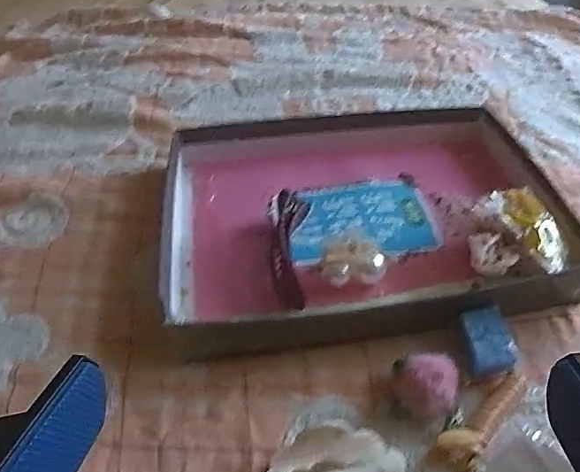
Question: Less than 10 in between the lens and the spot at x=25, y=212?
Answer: No.

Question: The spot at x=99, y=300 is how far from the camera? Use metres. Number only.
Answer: 0.373

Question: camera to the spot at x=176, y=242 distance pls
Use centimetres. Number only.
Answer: 40.3

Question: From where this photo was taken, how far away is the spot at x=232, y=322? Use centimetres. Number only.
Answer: 31.5

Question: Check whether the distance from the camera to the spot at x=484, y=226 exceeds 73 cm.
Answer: No.

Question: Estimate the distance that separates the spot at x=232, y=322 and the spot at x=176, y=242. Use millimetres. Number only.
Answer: 112

